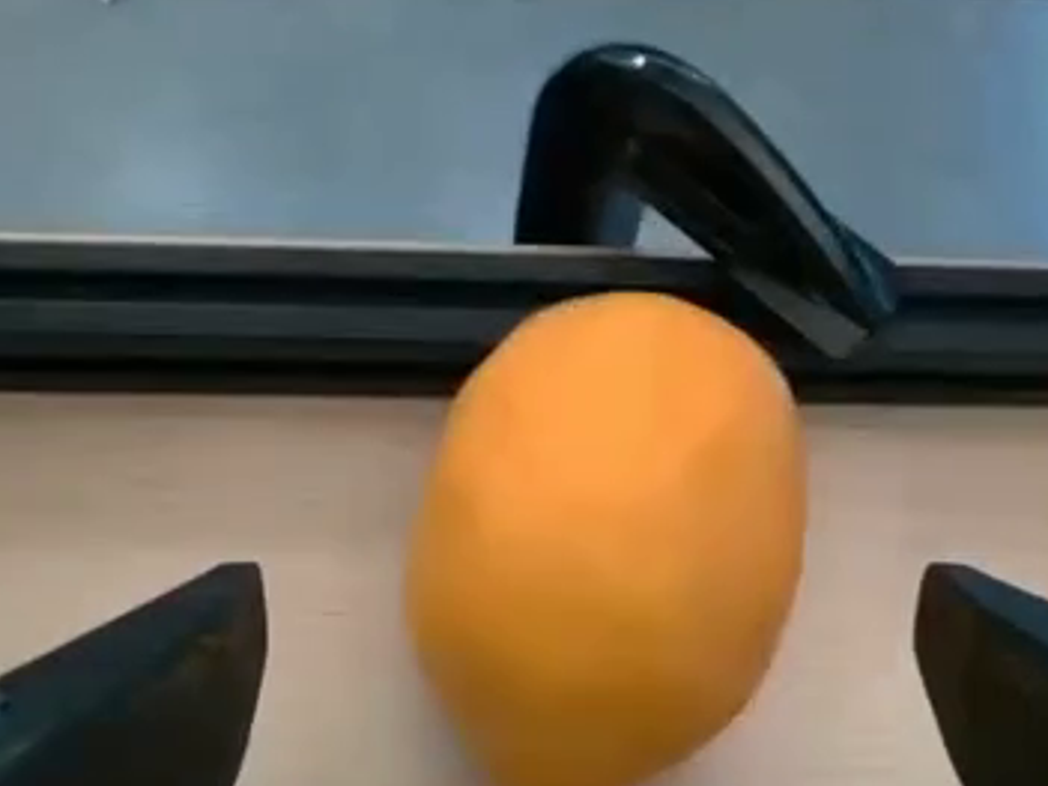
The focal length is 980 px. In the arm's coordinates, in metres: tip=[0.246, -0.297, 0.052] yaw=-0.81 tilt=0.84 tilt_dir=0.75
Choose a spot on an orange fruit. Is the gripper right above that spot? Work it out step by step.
Orange fruit: pixel (607, 536)
Where the gripper would land: (593, 652)
Offset right in the picture ≈ 0.002 m
Offset up in the picture ≈ 0.014 m
Picture right, in the arm's axes = (cos(yaw), sin(yaw)) = (cos(-0.81), sin(-0.81)) = (0.689, -0.724)
Picture up, in the arm's axes = (-sin(yaw), cos(yaw)) = (0.724, 0.689)
Move = offset right × picture right + offset up × picture up = 0.002 × (0.689, -0.724) + 0.014 × (0.724, 0.689) = (0.012, 0.008) m
Goal = tip + move = (0.246, -0.297) + (0.012, 0.008) = (0.258, -0.289) m
Distance to move = √(0.012² + 0.008²) = 0.014 m
Lined up (within 0.02 m)? 0.014 < 0.02, so yes
